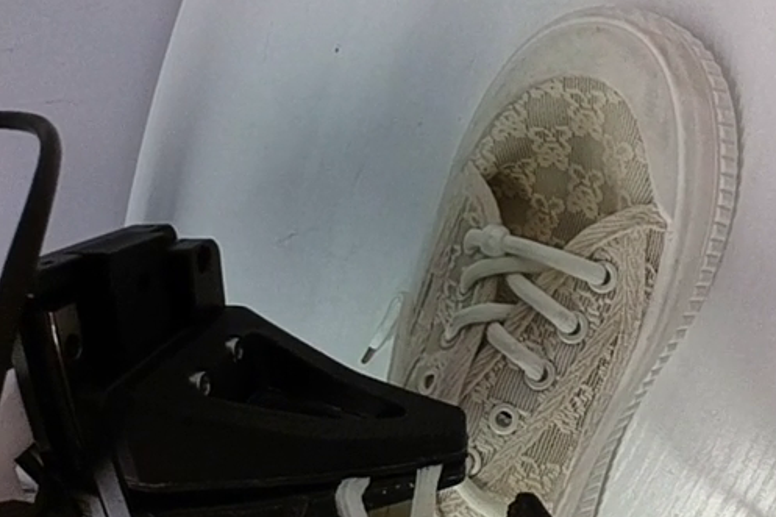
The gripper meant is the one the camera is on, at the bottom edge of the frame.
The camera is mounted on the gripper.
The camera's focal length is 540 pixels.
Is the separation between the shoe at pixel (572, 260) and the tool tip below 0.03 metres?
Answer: no
